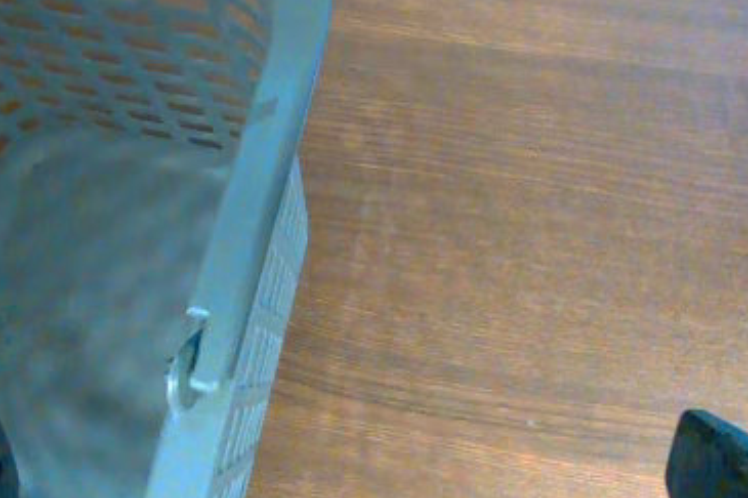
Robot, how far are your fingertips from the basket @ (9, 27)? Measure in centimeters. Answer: around 34.0cm
